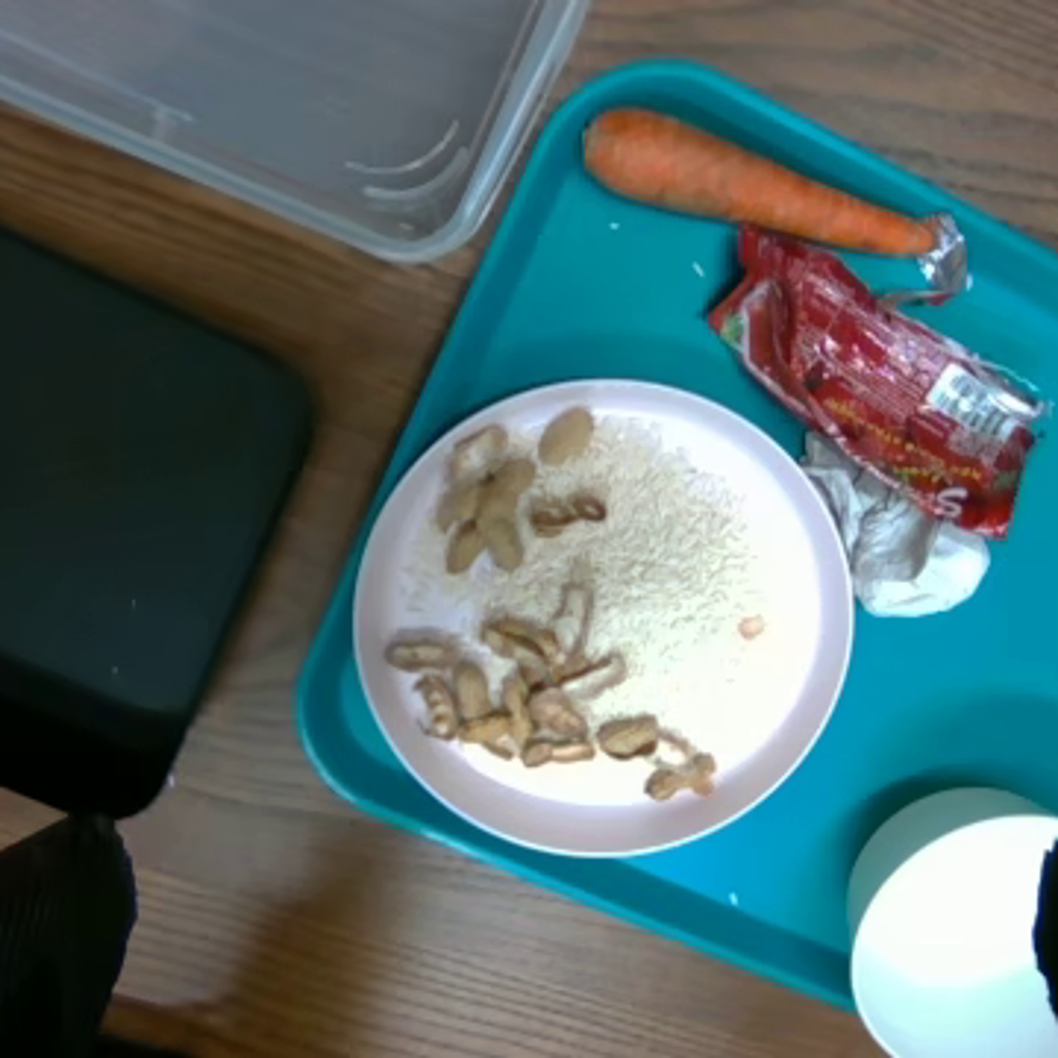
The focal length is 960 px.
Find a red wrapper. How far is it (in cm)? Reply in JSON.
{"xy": [883, 383], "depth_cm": 34.6}
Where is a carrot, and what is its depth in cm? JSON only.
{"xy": [659, 160], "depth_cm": 31.7}
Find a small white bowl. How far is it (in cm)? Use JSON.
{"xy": [947, 871], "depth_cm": 39.6}
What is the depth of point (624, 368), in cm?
35.6
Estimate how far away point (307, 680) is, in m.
0.365
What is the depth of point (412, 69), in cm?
33.1
